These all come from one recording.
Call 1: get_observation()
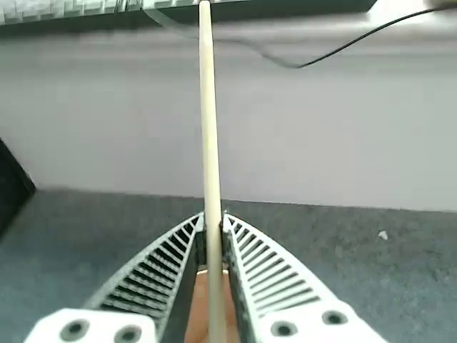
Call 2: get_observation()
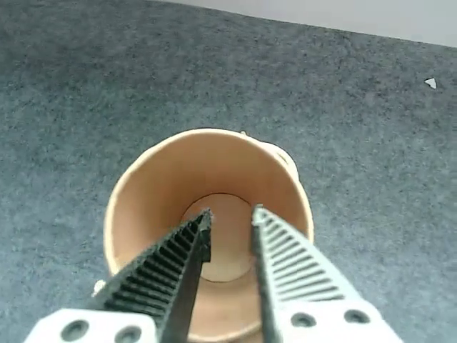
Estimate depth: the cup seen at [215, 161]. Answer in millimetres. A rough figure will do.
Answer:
about 147 millimeters
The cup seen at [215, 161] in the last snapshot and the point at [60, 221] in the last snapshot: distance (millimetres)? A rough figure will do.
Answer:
about 224 millimeters
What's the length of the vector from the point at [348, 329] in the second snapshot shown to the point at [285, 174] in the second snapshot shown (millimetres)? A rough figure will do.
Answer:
about 63 millimeters
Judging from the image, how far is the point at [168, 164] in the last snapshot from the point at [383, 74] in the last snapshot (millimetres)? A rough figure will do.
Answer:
about 285 millimeters
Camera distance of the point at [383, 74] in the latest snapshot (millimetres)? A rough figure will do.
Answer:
about 330 millimeters
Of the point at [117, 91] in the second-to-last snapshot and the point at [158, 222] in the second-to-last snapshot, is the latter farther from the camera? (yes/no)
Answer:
yes
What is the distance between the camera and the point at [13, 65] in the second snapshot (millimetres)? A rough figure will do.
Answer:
about 355 millimeters
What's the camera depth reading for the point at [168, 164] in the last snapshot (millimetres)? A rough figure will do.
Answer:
about 135 millimeters
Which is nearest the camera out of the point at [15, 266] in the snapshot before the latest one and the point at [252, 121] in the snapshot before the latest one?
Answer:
the point at [252, 121] in the snapshot before the latest one
